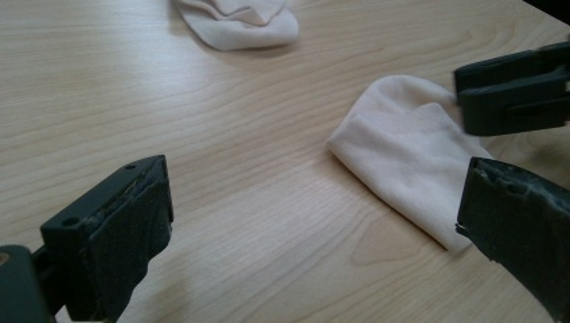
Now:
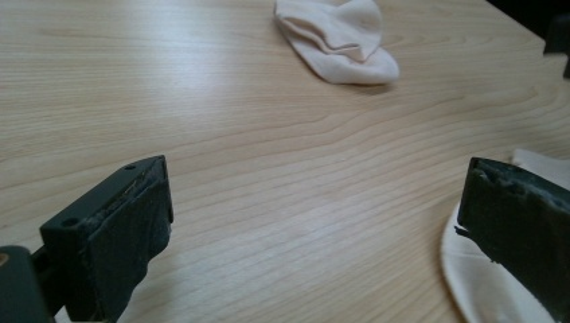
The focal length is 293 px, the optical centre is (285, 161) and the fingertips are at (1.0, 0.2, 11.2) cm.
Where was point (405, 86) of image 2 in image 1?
[312, 45]
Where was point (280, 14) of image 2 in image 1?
out of view
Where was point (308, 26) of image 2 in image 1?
out of view
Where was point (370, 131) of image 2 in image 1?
[259, 94]
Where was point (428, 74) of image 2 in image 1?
[343, 30]
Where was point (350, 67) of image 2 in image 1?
[238, 31]
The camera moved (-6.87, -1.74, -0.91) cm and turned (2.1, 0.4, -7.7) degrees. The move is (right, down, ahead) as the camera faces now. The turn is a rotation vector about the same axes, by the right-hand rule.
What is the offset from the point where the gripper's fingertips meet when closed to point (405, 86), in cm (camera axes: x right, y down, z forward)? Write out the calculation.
Same point in image 1: (312, 45)
Lens distortion: small
Without the rotation = (312, 45) rotated by (-2.1, -0.4, 7.7) degrees = (324, 62)
Shift in x = 324 - 405 = -81 px
Pixels from centre = 324 - 285 = 39 px
Depth = (focal length · move right - pixels from centre · move ahead) / shift = (293 · (-6.87) - 39 · (-0.91)) / (-81) = (-2012.91 - (-35.49)) / (-81) = -1977.42 / (-81) = 24.4 cm
Right of the camera = (x - centre x) · depth / focal length = (405 - 285) · 24.4 / 293 = 10.0 cm
Down from the camera = (y - centre y) · depth / focal length = (86 - 161) · 24.4 / 293 = -6.2 cm
From the fingertips = (right, down, depth) - fingertips = (10.0, -6.2, 24.4) - (1.0, 0.2, 11.2) = (9.0, -6.4, 13.2) cm
Between the fingers? no
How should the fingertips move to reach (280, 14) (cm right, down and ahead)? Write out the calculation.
Same point in image 1: out of view, so can't triangulate
Depth by eye ≈ 22.7 cm
Right of the camera = (x - centre x) · depth / focal length = (280 - 285) · 22.7 / 293 = -0.4 cm
Down from the camera = (y - centre y) · depth / focal length = (14 - 161) · 22.7 / 293 = -11.4 cm
From the fingertips = (right, down, depth) - fingertips = (-0.4, -11.4, 22.7) - (1.0, 0.2, 11.2) = (-1.4, -11.6, 11.5) cm
Between the fingers? no
